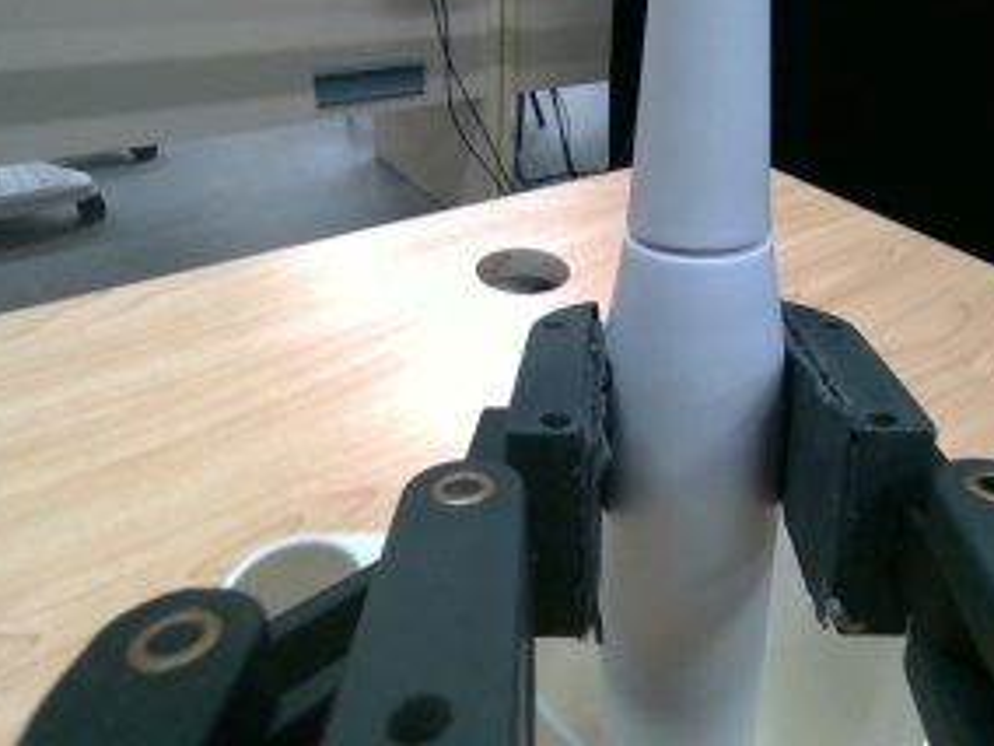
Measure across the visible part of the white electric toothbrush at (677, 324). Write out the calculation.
Physical size ≈ 2.0 cm
Opposite edges: (610, 323), (778, 327)
Apparent size = √((778 - 610)² + (327 - 323)²) = 168 px
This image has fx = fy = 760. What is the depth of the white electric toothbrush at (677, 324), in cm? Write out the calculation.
Distance = focal length × physical size / apparent size = 760 × 2.0 / 168 = 9.0 cm
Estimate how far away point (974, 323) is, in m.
0.40
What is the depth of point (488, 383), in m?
0.32
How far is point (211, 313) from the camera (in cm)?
34.4
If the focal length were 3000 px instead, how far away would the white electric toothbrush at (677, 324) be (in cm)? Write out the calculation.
Distance = focal length × physical size / apparent size = 3000 × 2.0 / 168 = 35.7 cm
